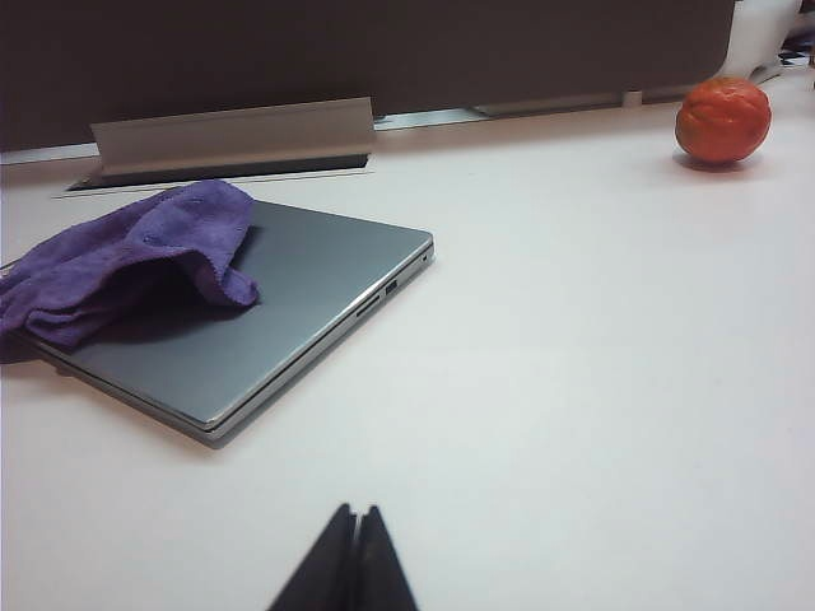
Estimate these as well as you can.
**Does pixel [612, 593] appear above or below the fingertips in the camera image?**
below

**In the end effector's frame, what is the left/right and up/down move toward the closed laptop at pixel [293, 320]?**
left by 0.073 metres and down by 0.118 metres

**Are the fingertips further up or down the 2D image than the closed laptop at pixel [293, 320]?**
down

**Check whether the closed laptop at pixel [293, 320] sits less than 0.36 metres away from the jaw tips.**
yep

